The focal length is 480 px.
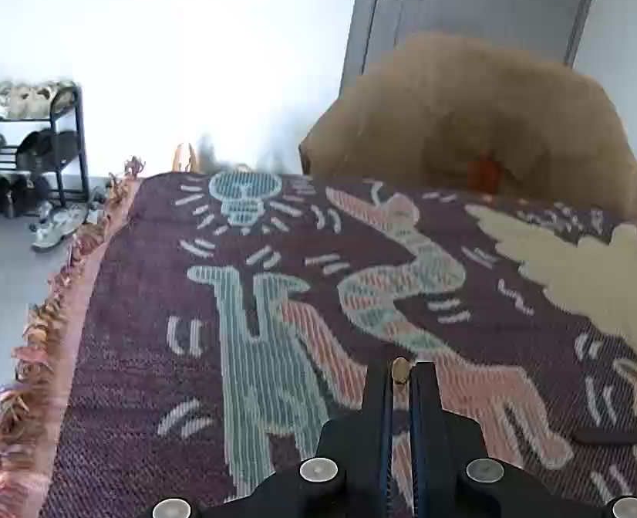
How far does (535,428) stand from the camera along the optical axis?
0.263 meters

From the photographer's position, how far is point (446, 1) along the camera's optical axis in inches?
55.04

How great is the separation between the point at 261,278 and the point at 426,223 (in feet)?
0.607

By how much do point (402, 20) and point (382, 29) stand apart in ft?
0.247

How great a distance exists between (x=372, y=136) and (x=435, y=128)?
99 millimetres

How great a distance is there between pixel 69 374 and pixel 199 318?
99 millimetres

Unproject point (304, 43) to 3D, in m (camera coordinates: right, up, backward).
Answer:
(-0.068, 0.723, -1.496)

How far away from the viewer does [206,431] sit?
0.247 m

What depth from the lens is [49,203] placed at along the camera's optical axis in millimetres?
1513

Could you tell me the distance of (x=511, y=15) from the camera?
55.62 inches

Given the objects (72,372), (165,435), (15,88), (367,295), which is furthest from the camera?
(15,88)

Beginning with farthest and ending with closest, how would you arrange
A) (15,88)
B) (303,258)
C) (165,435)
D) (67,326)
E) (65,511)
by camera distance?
(15,88) > (303,258) > (67,326) > (165,435) > (65,511)

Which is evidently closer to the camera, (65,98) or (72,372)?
(72,372)

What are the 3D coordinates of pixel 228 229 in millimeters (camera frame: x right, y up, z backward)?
(-80, 25, -414)

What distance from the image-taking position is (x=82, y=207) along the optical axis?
1.576m

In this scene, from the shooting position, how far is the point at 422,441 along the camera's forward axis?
90 mm

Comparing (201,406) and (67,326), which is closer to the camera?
(201,406)

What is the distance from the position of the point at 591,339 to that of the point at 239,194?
350 millimetres

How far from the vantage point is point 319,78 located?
1.569m

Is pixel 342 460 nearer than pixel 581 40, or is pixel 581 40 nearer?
pixel 342 460

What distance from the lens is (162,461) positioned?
0.227 m

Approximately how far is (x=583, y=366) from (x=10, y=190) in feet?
6.113

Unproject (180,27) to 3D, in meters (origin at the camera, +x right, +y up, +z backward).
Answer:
(-0.499, 0.776, -1.443)
